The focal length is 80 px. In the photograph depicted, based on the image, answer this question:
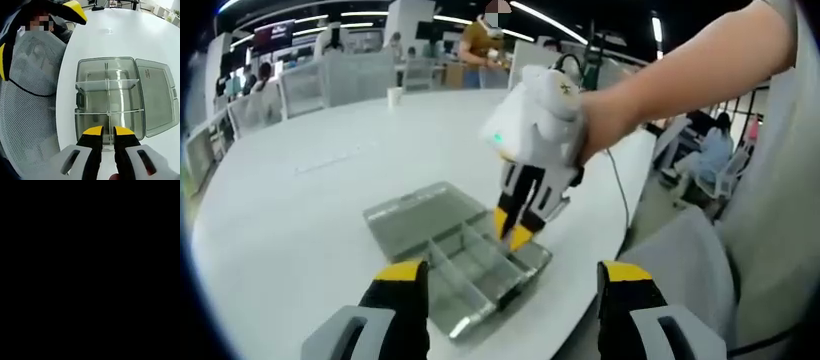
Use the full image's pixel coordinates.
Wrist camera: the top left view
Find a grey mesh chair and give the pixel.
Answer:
[28,93]

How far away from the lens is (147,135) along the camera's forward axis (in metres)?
0.097

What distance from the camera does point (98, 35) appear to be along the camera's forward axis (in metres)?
0.244

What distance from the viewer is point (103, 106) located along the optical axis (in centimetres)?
16.8

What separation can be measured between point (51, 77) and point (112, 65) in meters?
0.188

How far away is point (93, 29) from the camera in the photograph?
0.867 ft

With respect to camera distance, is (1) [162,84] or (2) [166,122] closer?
(2) [166,122]

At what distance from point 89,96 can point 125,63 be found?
110 mm

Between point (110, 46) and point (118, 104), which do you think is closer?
point (118, 104)

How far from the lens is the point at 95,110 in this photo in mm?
170

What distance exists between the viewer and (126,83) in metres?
0.135

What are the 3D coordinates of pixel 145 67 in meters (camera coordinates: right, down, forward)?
(0.123, -0.054, 0.145)

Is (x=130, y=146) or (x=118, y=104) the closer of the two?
(x=130, y=146)

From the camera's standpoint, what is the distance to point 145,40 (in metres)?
0.198

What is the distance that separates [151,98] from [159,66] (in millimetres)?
96

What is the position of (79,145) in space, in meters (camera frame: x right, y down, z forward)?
(-0.013, 0.054, 0.064)

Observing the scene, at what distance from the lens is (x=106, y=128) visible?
0.152m

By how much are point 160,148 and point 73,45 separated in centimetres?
42.0

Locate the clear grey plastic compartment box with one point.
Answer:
(109, 103)
